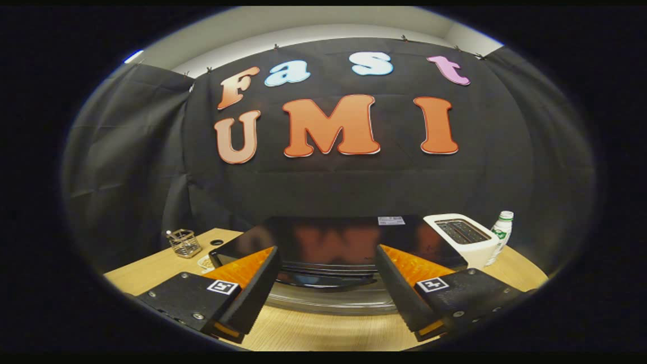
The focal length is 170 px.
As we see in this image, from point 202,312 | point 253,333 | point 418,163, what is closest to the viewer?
point 202,312

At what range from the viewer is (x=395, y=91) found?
544 millimetres

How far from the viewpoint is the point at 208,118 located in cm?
70.6

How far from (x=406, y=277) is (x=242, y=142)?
0.810 m

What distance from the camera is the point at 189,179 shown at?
73.4 centimetres

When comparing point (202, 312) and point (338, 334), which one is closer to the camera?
point (202, 312)

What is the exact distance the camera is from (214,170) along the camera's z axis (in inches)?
29.67

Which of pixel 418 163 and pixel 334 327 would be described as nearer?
pixel 334 327

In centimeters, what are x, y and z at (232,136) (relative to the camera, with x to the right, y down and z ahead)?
(-43.8, -24.6, 72.2)

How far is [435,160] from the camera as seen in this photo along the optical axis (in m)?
0.549

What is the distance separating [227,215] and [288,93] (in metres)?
0.702

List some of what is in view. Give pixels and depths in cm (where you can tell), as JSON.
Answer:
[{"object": "wire basket", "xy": [184, 243]}, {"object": "bottle", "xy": [501, 232]}, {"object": "white toaster", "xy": [464, 238]}, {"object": "wooden table", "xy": [323, 331], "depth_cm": 17.5}, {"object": "toaster oven", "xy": [334, 244]}]

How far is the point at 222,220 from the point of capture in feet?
2.602

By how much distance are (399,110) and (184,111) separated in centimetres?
115.9

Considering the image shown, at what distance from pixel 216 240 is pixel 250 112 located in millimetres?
605

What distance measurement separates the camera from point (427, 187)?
578 mm

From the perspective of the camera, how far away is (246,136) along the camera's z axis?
2.330 ft

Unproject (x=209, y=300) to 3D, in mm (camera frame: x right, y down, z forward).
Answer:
(-53, 55, 48)
